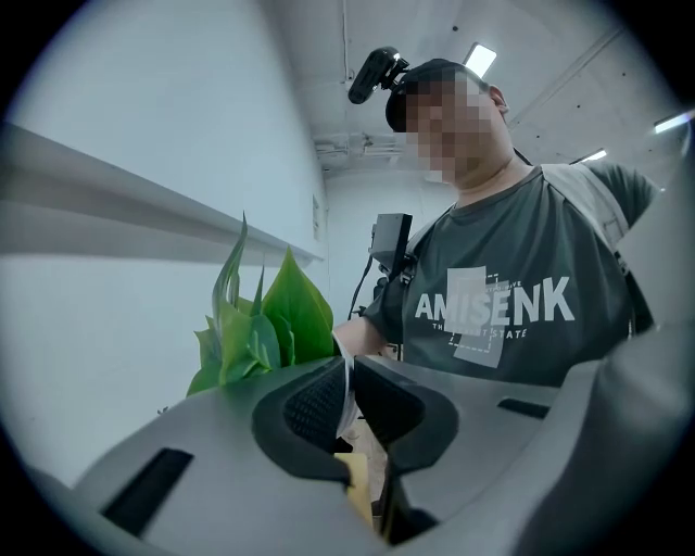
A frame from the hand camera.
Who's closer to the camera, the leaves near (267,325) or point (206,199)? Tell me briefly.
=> I'd say the leaves near (267,325).
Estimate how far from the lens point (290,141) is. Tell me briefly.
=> Depth: 1.021 m.
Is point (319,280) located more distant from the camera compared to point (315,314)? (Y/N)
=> Y
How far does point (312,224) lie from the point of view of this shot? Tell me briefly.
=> Looks like 1.821 m.
